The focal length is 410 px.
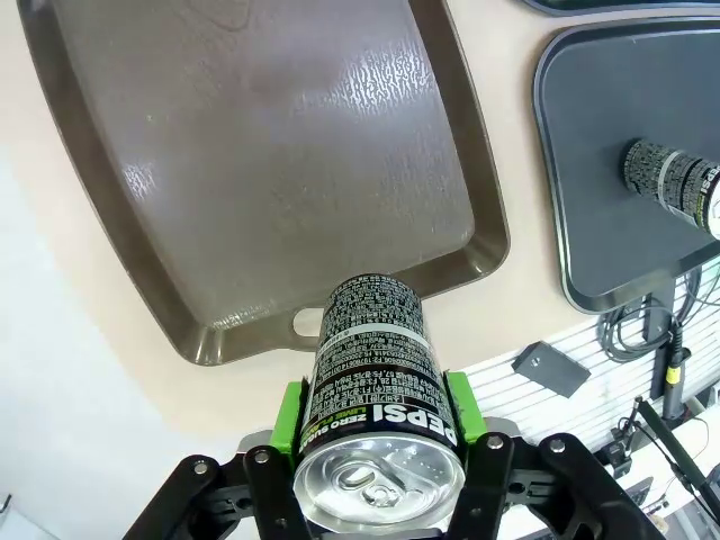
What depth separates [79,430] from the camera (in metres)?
0.397

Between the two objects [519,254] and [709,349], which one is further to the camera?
[709,349]

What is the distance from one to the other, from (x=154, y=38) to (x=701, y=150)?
1.639ft

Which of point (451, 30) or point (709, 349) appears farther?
point (709, 349)

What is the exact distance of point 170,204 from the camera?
28.3 centimetres

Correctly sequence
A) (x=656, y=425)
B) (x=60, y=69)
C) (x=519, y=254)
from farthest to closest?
(x=656, y=425)
(x=519, y=254)
(x=60, y=69)

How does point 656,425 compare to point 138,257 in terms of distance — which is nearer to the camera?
point 138,257

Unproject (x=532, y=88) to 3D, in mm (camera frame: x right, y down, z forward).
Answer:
(124, -152, 263)

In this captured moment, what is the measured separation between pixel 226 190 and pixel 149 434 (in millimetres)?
307

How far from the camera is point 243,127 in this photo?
263 mm

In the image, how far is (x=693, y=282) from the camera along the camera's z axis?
57.3 centimetres

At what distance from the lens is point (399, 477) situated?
102 millimetres

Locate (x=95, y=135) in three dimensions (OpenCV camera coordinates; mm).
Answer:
(-209, -119, 247)

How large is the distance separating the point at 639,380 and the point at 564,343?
0.271 m

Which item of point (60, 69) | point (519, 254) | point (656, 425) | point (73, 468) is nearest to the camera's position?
point (60, 69)

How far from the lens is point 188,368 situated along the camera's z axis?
1.179 feet

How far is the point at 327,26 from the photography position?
0.235m

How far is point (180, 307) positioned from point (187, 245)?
0.187ft

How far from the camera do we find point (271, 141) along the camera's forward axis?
270 millimetres

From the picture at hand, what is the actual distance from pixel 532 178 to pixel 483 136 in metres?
0.070

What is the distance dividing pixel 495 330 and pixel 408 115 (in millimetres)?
213

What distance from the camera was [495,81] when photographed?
10.38 inches

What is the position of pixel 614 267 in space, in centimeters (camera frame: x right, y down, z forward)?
(24.4, -2.4, 35.1)
